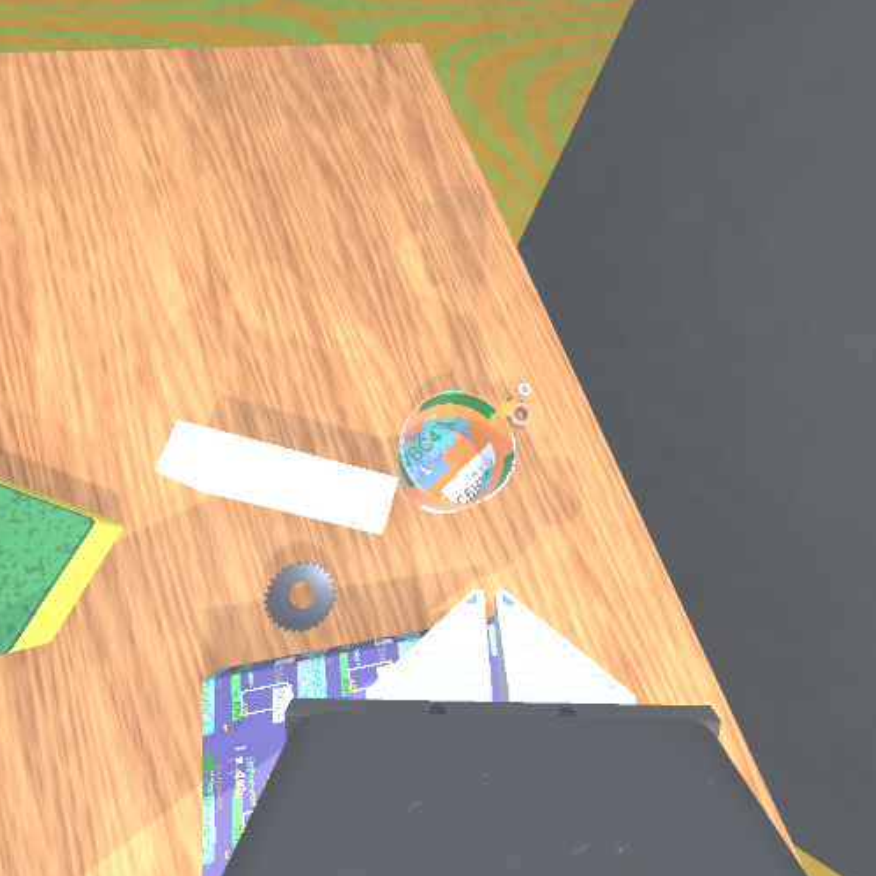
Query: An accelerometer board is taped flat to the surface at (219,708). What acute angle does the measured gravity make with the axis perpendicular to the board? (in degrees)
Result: 0
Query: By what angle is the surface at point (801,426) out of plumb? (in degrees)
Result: 0
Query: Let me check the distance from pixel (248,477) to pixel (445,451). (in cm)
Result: 14.1
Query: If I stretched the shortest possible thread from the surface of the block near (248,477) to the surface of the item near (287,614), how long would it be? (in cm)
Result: 2.8
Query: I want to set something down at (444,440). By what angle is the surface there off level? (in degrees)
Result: 1
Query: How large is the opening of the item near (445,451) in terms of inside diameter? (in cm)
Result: 7.0
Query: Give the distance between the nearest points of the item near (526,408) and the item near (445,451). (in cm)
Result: 1.6
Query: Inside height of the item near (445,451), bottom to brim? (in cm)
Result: 6.6
